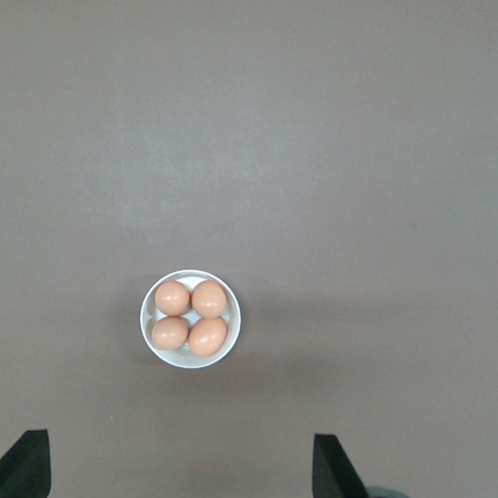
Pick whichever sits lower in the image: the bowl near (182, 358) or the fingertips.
The fingertips.
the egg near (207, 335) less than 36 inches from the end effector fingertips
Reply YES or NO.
YES.
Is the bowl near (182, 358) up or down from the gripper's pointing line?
Down.
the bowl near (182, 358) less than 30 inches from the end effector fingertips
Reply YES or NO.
YES.
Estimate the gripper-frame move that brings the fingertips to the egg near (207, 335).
Right: 0.2 inches; down: 1.9 inches; forward: 14.3 inches.
